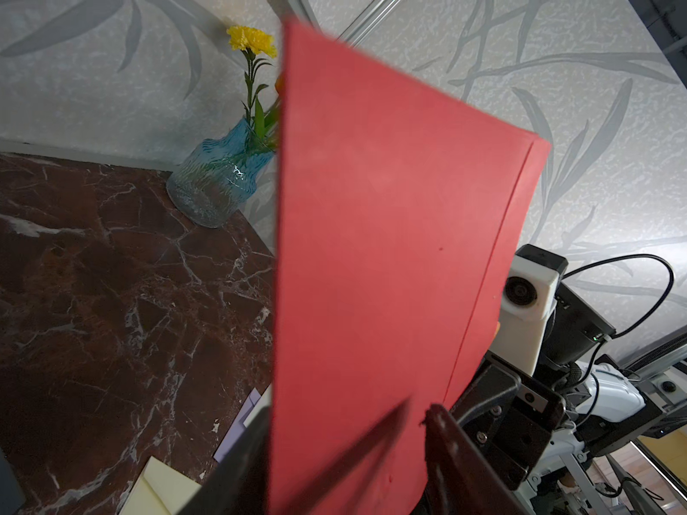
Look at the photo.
Is distance camera to the spot at (535,261) smaller than 30 centimeters? Answer yes or no.
Yes.
Estimate how far from the lens the spot at (516,304) is.
19.0 centimeters.
please estimate depth for the spot at (614,77)
62.1 centimeters.
From where this photo was taken, how far away is the spot at (665,174)?
63.5 centimeters.
